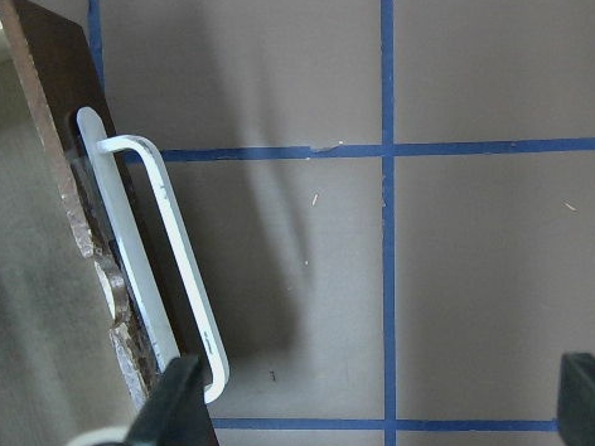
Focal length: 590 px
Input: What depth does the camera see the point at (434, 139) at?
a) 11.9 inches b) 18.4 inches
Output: b) 18.4 inches
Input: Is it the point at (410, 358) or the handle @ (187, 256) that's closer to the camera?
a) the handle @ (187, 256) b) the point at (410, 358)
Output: a) the handle @ (187, 256)
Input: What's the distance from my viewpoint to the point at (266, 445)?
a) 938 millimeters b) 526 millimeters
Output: b) 526 millimeters
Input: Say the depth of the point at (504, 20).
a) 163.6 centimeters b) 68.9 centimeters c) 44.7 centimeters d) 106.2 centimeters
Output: c) 44.7 centimeters
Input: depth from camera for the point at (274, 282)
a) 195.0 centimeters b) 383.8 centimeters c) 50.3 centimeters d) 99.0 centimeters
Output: c) 50.3 centimeters
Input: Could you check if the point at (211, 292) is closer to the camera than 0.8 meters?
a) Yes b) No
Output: a) Yes
